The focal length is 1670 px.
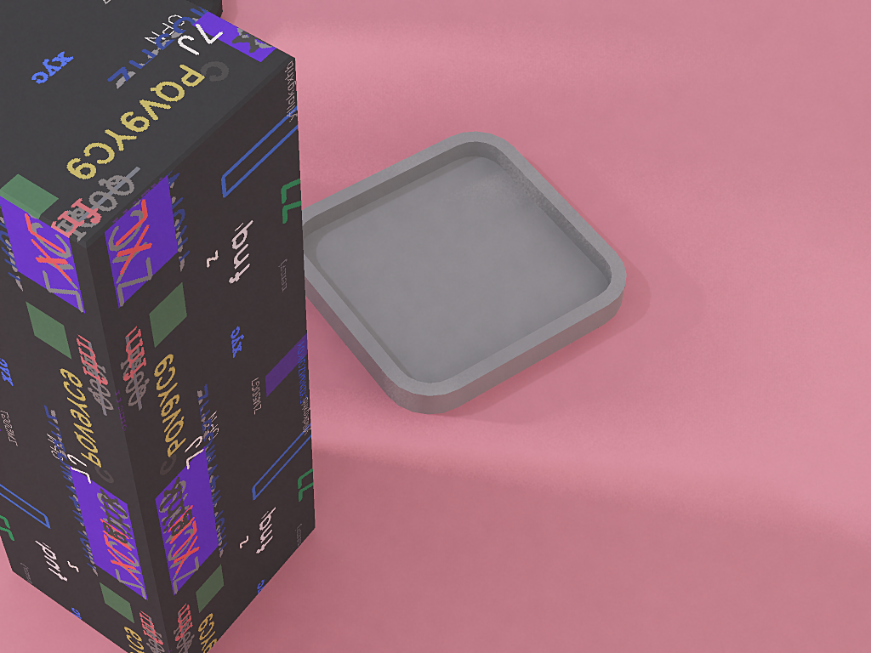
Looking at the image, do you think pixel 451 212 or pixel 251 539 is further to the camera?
pixel 451 212

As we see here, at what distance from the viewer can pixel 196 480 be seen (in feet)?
1.43

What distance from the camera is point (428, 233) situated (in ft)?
1.98

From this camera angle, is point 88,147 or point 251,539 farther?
point 251,539

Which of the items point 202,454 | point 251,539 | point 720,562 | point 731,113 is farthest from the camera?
point 731,113

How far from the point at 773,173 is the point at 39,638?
0.32 meters

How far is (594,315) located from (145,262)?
9.85 inches

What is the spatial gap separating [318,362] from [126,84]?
0.734 feet

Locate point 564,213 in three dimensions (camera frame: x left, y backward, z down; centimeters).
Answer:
(-4.6, -60.2, -4.1)

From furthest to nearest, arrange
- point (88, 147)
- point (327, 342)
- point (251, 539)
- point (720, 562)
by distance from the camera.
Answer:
1. point (327, 342)
2. point (720, 562)
3. point (251, 539)
4. point (88, 147)

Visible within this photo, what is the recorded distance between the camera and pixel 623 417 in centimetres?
56.3

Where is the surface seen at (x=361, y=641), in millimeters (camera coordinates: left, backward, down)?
(23, -510, 96)

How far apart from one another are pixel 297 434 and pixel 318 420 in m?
0.08

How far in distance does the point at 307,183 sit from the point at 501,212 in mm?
73

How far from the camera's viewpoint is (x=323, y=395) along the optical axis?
56.4cm

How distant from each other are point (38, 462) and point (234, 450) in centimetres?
5.1

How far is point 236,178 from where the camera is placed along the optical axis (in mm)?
372

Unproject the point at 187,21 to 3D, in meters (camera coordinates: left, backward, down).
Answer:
(0.055, -0.372, -0.068)

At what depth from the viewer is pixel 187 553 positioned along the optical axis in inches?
17.88

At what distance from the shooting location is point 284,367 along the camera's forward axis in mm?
448

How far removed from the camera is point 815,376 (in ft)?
1.89

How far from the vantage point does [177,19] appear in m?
0.37

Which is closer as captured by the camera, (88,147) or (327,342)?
(88,147)
